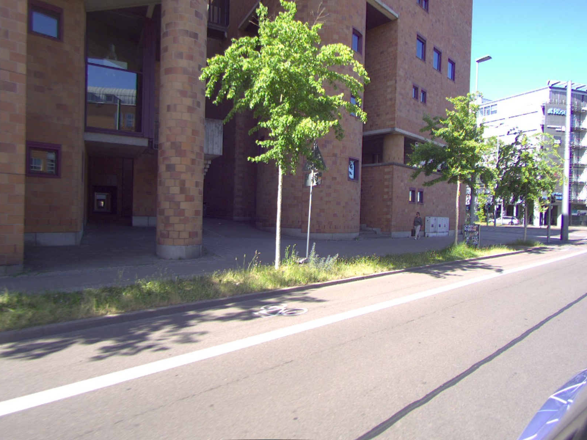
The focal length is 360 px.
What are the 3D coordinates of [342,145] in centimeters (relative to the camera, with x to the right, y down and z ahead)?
(253, -373, 1898)

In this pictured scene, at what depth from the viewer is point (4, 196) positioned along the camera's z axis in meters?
7.01

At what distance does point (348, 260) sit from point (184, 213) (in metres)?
5.00

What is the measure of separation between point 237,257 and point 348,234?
32.5 ft

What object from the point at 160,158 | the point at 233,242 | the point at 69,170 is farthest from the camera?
the point at 233,242

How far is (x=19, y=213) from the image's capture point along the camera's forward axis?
809 cm

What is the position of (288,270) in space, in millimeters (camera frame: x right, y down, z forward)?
(-110, 1092, 8288)

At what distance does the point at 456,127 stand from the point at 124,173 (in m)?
20.5

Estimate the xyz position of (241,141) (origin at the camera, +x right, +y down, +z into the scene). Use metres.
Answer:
(-3.51, -5.04, 24.09)

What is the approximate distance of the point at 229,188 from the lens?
2497 centimetres

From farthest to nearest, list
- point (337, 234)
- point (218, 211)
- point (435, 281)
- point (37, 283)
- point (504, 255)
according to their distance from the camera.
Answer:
point (218, 211) > point (337, 234) > point (504, 255) > point (435, 281) > point (37, 283)

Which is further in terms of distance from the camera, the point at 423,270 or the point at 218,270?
the point at 423,270

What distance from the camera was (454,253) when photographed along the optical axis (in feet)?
49.5

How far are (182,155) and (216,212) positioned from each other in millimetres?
17933

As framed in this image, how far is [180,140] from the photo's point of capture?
9.86 m

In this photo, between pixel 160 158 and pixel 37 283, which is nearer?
pixel 37 283

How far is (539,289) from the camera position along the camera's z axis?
824cm

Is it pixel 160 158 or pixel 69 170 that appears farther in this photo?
pixel 69 170

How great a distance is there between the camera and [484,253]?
50.6ft

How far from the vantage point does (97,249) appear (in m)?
10.4

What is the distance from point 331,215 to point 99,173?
2294 cm

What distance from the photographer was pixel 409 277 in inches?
375

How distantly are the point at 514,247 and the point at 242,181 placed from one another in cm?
1582
